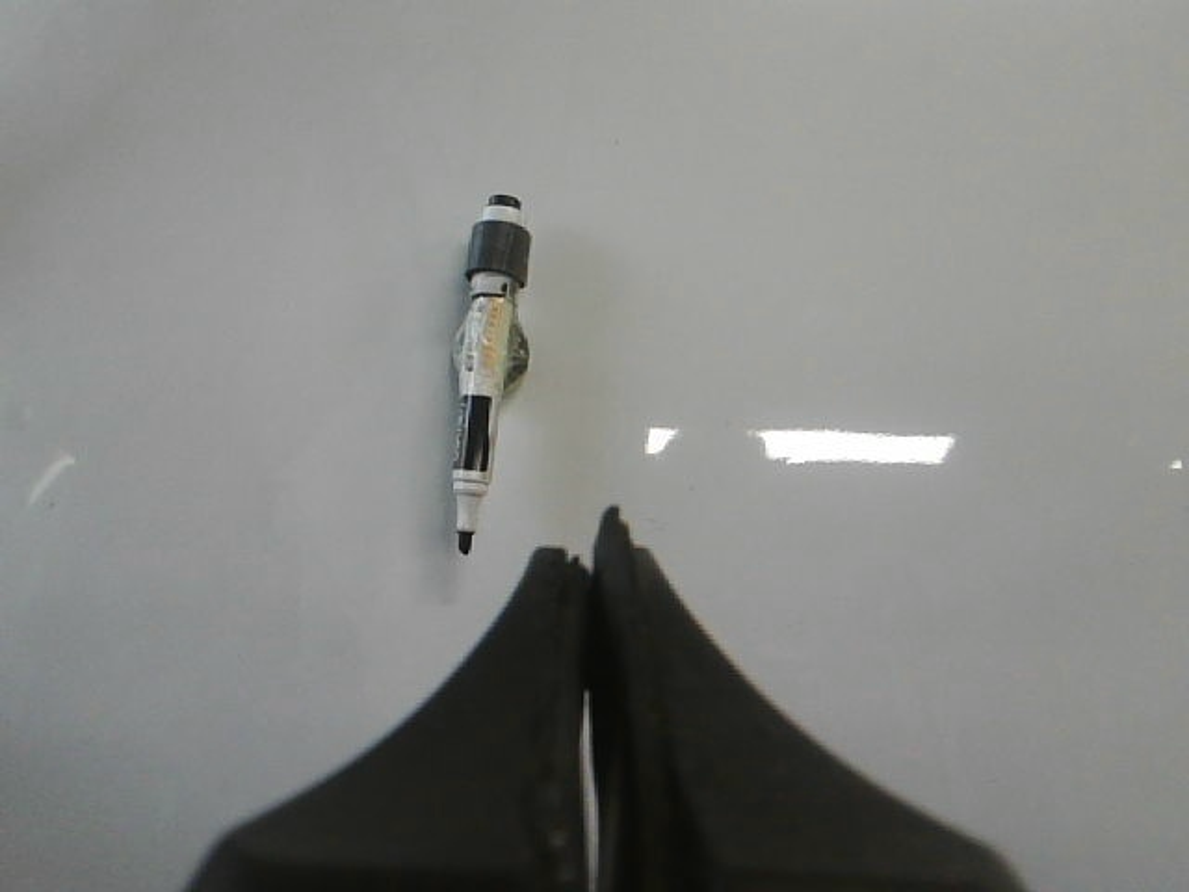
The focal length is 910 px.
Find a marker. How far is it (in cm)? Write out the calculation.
Pixel: (487, 372)
Opposite edges: (489, 486), (493, 196)
Span in the image = sqrt((493 - 489)^2 + (486 - 196)^2) = 290 px
True span: about 11.3 cm
Distance from the camera = focal length * true span / span in the image = 910 * 11.3 / 290 = 35.5 cm
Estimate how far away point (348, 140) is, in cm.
38.4
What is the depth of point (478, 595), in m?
0.356
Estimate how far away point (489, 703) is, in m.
0.082
